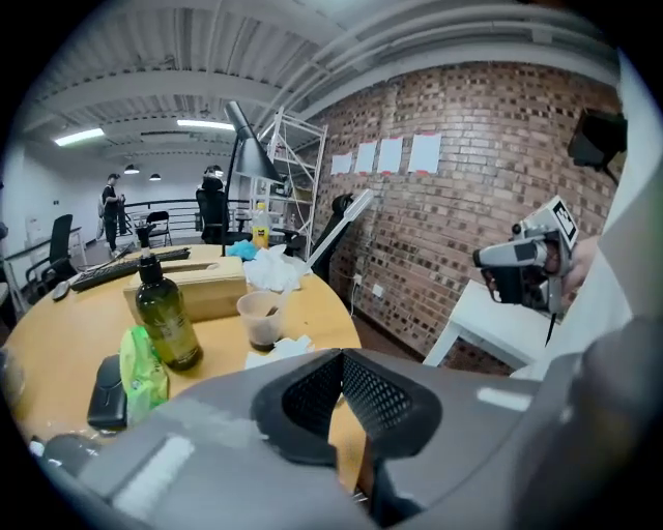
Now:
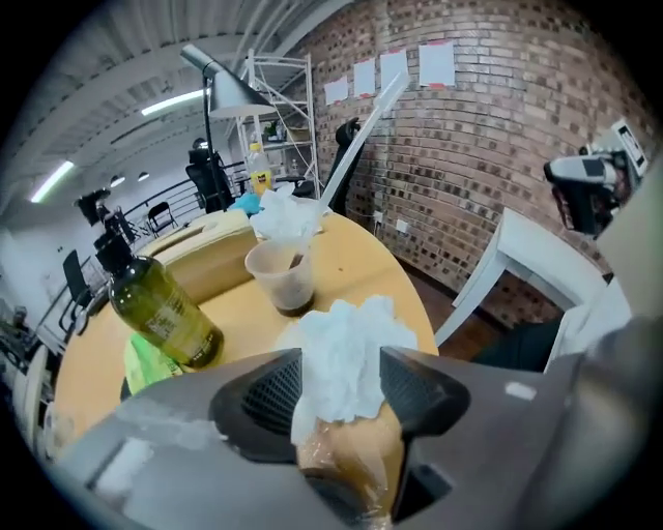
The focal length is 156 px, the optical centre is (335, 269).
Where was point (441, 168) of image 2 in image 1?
[416, 243]
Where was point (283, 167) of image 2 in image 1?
[282, 218]
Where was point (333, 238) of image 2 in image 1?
[307, 296]
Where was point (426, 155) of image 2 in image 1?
[404, 232]
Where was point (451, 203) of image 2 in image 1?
[422, 274]
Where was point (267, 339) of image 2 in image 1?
[238, 363]
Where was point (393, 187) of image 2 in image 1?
[373, 255]
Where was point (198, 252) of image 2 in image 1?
[201, 284]
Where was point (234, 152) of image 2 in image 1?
[243, 190]
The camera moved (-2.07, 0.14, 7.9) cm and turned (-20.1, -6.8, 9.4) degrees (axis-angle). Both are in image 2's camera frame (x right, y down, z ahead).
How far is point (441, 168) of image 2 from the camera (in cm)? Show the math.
In image 1: (416, 243)
Lens distortion: too large to triangulate
Depth by eye ≈ 73.6 cm
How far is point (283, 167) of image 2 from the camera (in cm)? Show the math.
In image 1: (282, 218)
Lens distortion: too large to triangulate
Depth by eye ≈ 151.6 cm
